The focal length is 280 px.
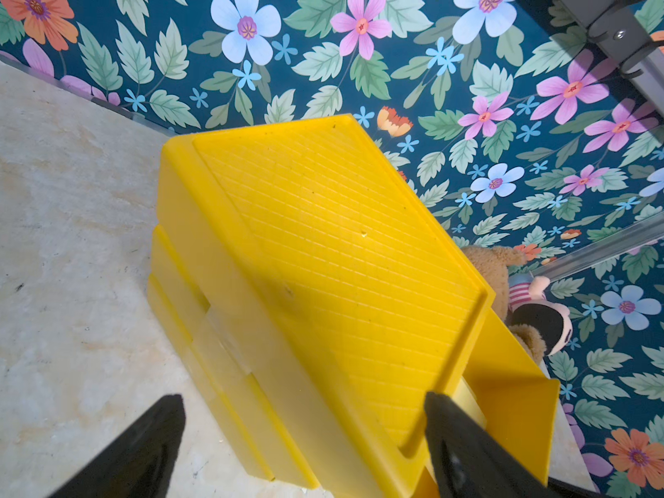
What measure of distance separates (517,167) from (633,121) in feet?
0.505

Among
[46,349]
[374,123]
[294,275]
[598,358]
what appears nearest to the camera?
[294,275]

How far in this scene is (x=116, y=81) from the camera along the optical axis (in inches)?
15.34

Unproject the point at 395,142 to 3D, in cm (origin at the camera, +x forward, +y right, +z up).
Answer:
(49.4, 10.7, 17.4)

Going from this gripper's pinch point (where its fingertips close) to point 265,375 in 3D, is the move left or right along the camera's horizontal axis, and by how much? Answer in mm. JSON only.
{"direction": "left", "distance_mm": 32}

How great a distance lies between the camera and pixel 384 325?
0.170 metres

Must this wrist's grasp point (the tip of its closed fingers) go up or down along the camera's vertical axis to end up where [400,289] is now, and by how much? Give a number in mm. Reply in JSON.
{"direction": "up", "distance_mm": 25}

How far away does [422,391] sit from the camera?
6.38 inches

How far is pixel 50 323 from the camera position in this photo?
0.801ft

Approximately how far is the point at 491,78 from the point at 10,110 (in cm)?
64.1

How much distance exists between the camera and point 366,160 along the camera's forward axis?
0.249 metres

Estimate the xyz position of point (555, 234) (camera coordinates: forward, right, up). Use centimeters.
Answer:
(68.5, 51.0, 3.1)

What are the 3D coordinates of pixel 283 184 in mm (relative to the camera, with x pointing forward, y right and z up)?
(179, -33, 39)

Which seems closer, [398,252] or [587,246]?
[398,252]

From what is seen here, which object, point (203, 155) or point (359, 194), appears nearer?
point (203, 155)

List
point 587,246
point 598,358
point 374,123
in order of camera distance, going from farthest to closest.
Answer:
point 587,246
point 598,358
point 374,123

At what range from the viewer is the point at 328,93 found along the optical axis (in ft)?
1.403

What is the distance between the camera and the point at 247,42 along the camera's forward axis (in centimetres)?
37.0

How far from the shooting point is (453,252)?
252 millimetres

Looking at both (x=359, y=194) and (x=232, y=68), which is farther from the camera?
(x=232, y=68)

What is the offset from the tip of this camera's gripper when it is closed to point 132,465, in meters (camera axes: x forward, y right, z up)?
(-0.032, -0.040, 0.002)

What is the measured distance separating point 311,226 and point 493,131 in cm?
45.2

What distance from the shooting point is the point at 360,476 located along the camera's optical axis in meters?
0.134

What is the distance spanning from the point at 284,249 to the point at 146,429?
0.099 meters

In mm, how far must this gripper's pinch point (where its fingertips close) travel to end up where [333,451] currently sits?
69

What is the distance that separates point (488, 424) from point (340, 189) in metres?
0.328

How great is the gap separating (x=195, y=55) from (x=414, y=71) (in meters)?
0.310
